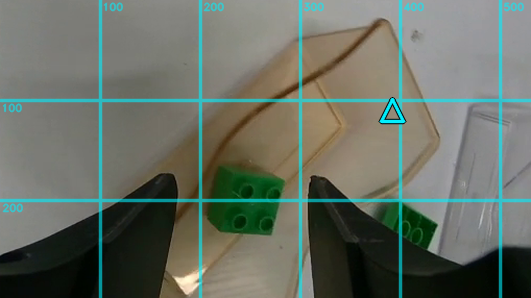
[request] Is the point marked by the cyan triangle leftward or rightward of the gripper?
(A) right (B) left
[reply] (A) right
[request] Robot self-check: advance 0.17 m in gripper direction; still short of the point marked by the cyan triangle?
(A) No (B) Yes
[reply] (A) No
